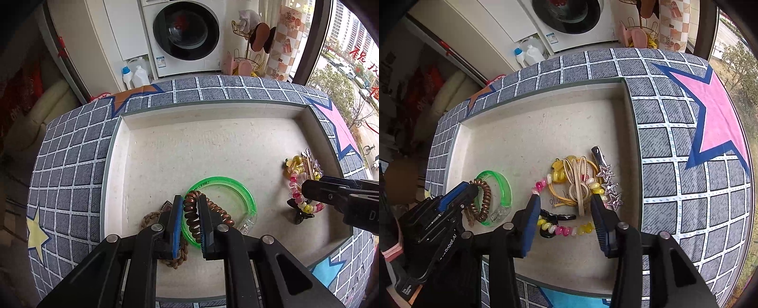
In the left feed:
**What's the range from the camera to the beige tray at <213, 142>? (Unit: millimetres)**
180 mm

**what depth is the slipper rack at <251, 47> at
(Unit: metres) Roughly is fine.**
0.71 m

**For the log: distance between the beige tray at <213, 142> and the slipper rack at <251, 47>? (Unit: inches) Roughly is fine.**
40 in

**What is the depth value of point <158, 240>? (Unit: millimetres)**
68 mm

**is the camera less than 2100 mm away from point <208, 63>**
yes

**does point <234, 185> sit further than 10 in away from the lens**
no

